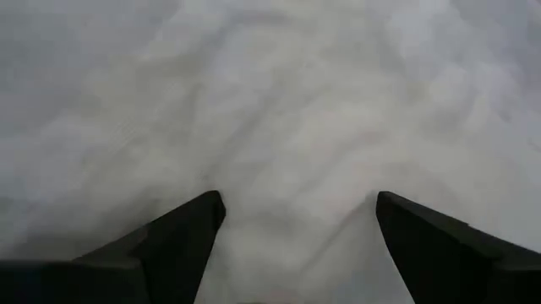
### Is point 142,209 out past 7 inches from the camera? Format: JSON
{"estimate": false}

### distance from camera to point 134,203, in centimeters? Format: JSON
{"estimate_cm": 9.3}

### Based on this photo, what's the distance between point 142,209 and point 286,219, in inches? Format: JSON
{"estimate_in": 2.2}

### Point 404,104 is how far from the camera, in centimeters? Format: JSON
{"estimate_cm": 15.1}

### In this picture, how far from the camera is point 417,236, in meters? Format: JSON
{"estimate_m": 0.081}

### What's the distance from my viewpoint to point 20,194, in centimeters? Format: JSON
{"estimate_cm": 8.1}

